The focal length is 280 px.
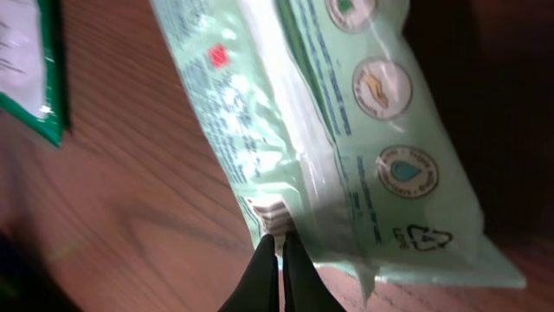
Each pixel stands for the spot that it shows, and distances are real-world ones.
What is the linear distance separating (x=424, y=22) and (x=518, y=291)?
8.1 cm

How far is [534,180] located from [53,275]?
358mm

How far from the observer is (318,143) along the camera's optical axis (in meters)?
0.073

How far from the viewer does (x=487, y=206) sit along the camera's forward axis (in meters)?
0.078

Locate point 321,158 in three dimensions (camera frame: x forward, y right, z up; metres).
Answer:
(0.074, 0.012, -0.001)

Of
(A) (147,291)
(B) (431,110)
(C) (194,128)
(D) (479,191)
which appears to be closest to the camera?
(B) (431,110)

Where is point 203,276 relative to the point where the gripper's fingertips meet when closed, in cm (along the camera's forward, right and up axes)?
(5.6, -3.8, -3.0)

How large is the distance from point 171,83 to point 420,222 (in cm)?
10.9

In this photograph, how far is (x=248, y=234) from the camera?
126 millimetres

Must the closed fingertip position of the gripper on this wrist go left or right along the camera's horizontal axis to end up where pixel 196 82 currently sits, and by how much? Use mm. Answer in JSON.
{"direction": "left", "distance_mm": 24}

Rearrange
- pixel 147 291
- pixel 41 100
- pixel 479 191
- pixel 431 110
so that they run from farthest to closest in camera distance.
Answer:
pixel 147 291 > pixel 41 100 > pixel 479 191 > pixel 431 110

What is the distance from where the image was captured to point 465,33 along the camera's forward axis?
7.0 centimetres

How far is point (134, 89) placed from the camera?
0.446 ft

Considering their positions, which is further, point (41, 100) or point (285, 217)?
point (41, 100)

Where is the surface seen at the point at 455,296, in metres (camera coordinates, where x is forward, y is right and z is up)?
(0.089, 0.058, -0.046)

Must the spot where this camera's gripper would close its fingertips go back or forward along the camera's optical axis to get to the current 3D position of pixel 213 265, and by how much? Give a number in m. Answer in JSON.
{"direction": "forward", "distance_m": 0.049}

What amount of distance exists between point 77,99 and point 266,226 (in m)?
0.144

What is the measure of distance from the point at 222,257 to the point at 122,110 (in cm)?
9.2

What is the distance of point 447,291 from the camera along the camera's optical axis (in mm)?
90

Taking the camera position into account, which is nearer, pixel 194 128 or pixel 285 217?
pixel 285 217

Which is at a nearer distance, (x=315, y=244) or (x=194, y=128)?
(x=315, y=244)

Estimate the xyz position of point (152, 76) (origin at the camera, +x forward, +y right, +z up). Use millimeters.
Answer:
(128, -56, 36)

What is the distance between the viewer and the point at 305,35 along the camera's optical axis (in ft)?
0.209

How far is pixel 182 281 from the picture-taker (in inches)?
6.39

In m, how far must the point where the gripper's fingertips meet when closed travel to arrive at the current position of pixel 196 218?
0.060

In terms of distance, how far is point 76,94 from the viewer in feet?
0.532
